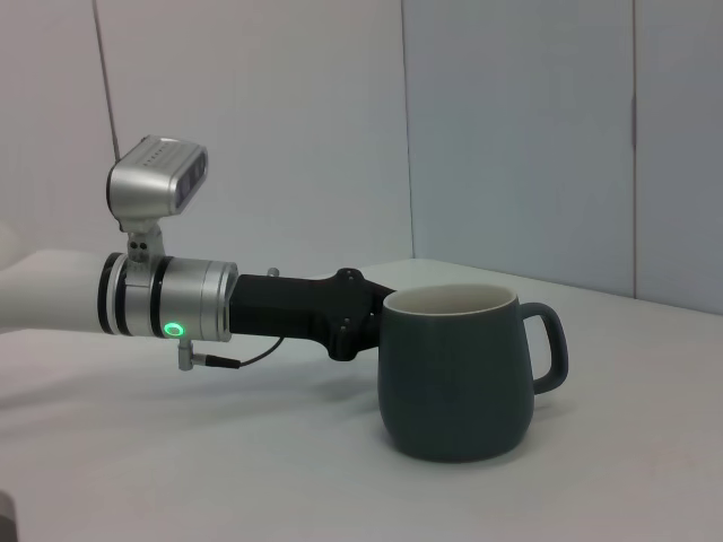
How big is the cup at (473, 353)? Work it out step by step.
True size ≈ 11.1 cm
Edges: (473, 285), (473, 460)
Apparent size = 460 - 285 = 175 px
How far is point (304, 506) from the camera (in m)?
0.358
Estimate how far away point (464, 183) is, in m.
0.940
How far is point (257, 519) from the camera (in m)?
0.349
